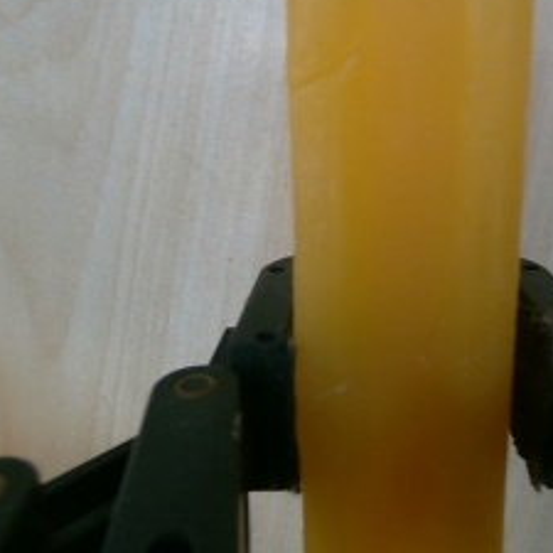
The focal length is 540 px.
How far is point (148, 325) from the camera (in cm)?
14.6
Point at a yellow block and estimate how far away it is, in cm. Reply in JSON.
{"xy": [409, 30], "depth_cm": 6.5}
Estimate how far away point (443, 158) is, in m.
0.07
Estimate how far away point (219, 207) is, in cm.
14.0
